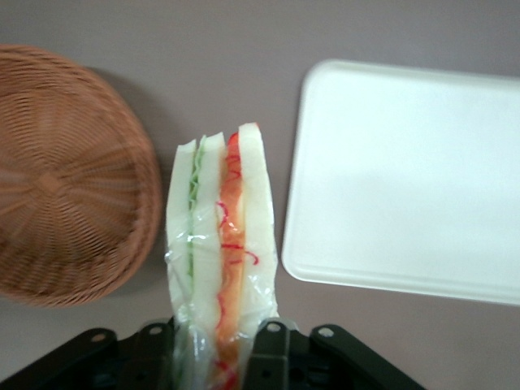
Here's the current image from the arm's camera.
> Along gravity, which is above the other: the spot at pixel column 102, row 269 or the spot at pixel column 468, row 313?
The spot at pixel column 102, row 269 is higher.
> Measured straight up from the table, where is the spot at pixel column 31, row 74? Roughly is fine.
Its height is 3 cm.
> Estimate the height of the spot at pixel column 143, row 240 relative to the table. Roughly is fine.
Its height is 4 cm.
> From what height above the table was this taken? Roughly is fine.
It's 38 cm up.
